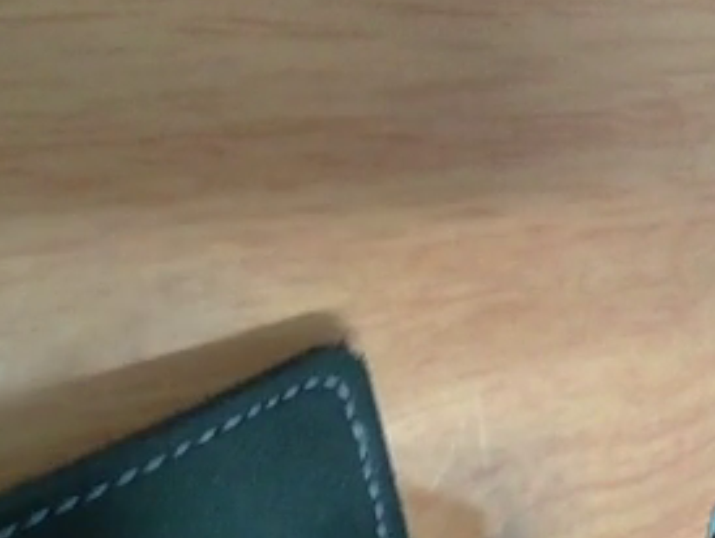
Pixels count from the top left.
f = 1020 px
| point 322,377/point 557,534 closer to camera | Point 322,377. |
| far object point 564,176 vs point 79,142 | Point 564,176. |
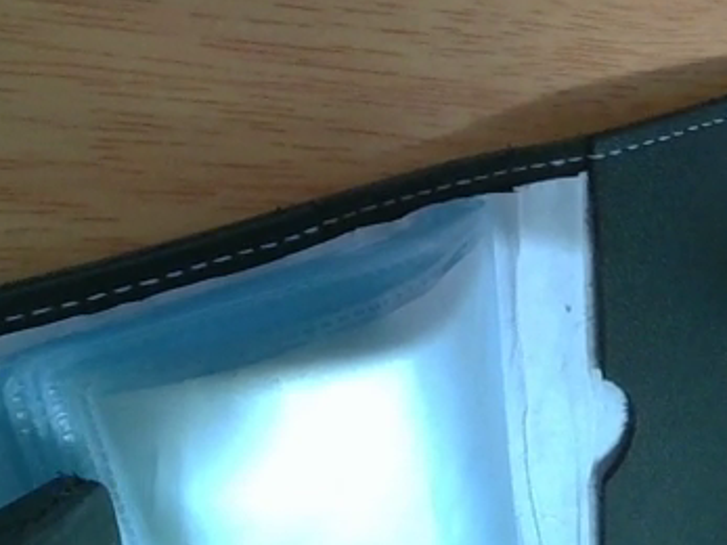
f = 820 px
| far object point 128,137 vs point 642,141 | Point 642,141. |
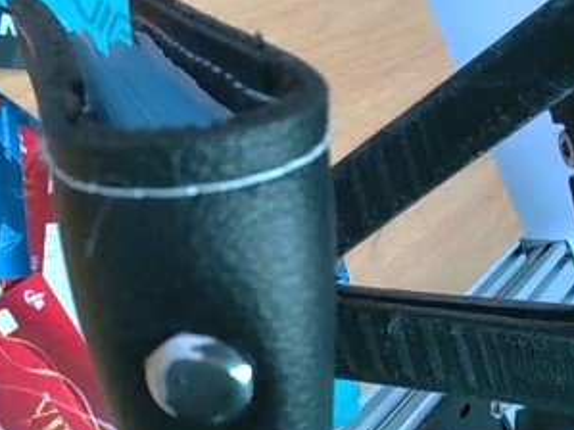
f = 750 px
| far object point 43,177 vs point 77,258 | Point 43,177. |
